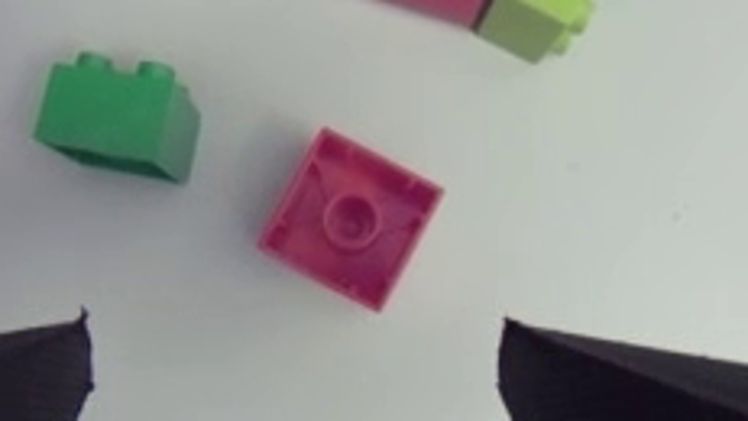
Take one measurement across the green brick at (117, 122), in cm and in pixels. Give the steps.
Physical size ≈ 2.4 cm
Opposite edges: (109, 166), (129, 65)
Apparent size = √((129 − 109)² + (166 − 65)²) = 103 px
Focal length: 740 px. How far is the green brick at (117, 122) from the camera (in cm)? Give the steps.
Depth = focal length × physical size ÷ apparent size = 740 × 2.4 ÷ 103 = 17.2 cm
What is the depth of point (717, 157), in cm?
18.5
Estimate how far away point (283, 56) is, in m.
0.197
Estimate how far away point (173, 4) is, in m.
0.202
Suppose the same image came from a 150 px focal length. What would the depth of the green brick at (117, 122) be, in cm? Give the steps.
Depth = focal length × physical size ÷ apparent size = 150 × 2.4 ÷ 103 = 3.5 cm
